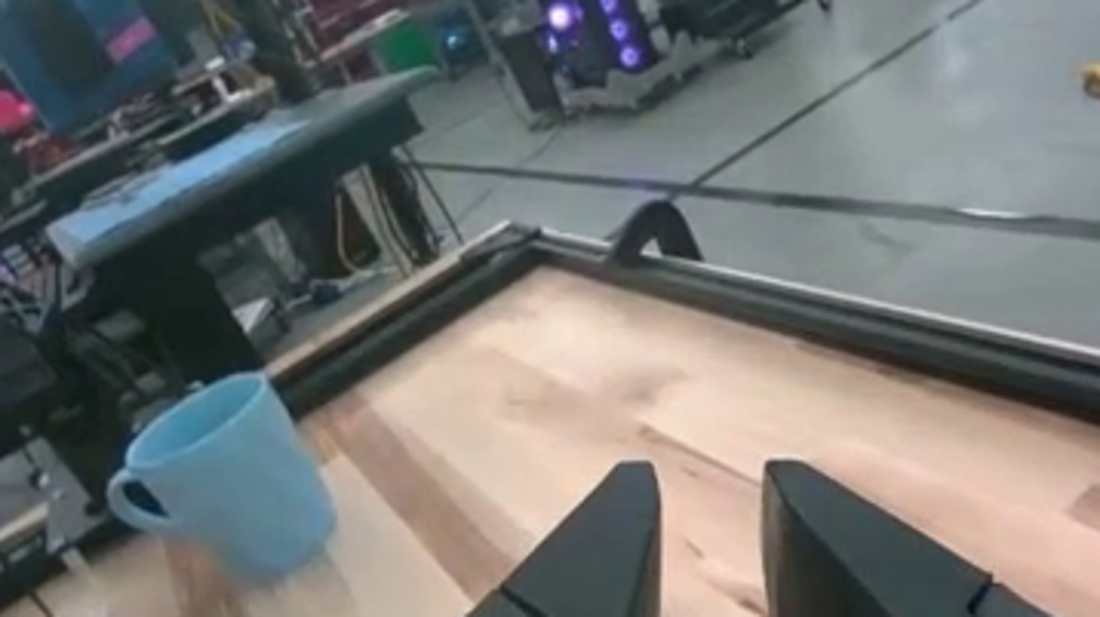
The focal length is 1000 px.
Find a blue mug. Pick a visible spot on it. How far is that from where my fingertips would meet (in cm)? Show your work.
Where the fingertips would meet: at (709, 492), depth ≈ 10.9 cm
Blue mug: at (231, 480), depth ≈ 54.6 cm
Ahead = object depth - fingertip depth = 54.6 - 10.9 = 43.7 cm
Right of the fingertips ≈ -22.0 cm
Down from the fingertips ≈ 6.8 cm
Straight-line distance = √(ahead² + right² + down²) = √(43.7² + (-22.0)² + 6.8²) = 49.4 cm
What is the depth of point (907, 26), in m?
4.071
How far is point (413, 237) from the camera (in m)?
1.660
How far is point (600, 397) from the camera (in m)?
0.602
